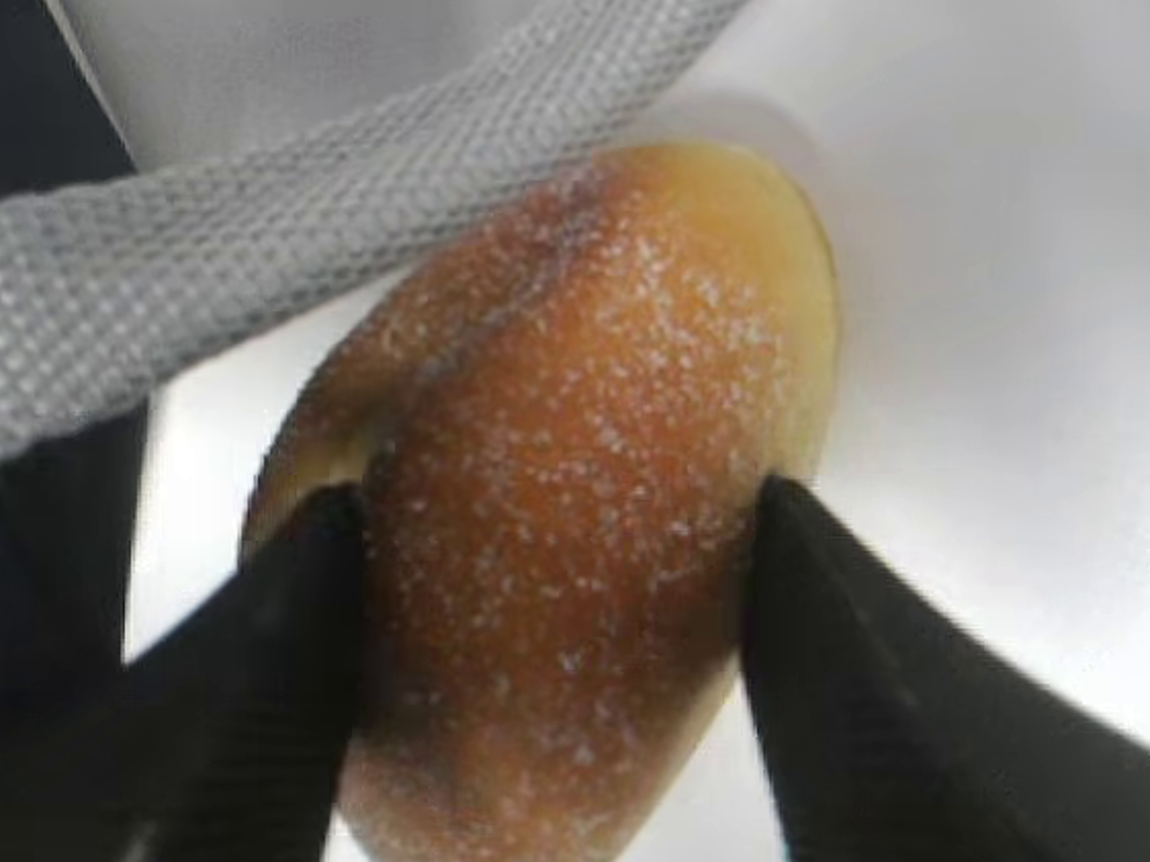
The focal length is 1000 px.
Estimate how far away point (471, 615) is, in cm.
9.9
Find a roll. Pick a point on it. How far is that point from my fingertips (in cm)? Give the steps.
Where the fingertips would meet: at (553, 550), depth ~ 12.1 cm
Roll: at (580, 564), depth ~ 10.0 cm
Ahead = object depth - fingertip depth = 10.0 - 12.1 = -2.1 cm
Right of the fingertips ~ 0.3 cm
Down from the fingertips ~ -0.3 cm
Straight-line distance = sqrt(ahead**2 + right**2 + down**2) = sqrt((-2.1)**2 + 0.3**2 + (-0.3)**2) = 2.1 cm
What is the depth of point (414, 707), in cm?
10.1
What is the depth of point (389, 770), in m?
0.104
